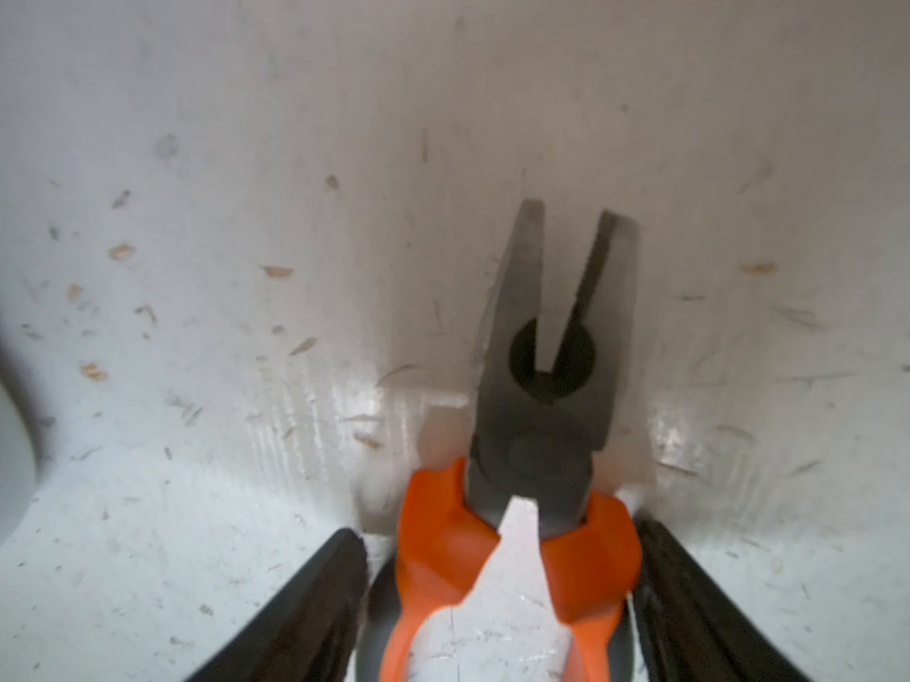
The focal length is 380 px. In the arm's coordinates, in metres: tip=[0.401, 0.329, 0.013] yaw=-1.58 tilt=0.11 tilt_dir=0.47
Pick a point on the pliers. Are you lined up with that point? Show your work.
Pliers: at (582, 517)
Going straight down, the gripper lands at: (493, 538)
Error right in the picture ≈ 0.019 m
Error up in the picture ≈ 0.022 m
Picture right, in the arm's axes = (cos(yaw), sin(yaw)) = (cos(-1.58), sin(-1.58)) = (-0.009, -1.000)
Picture up, in the arm's axes = (-sin(yaw), cos(yaw)) = (1.000, -0.009)
Move = error right × picture right + error up × picture up = 0.019 × (-0.009, -1.000) + 0.022 × (1.000, -0.009) = (0.022, -0.019) m
Target = tip + move = (0.401, 0.329) + (0.022, -0.019) = (0.423, 0.310) m
Distance to move = √(0.022² + (-0.019)²) = 0.029 m
Lined up (within 0.02 m)? 0.029 ≥ 0.02, so no
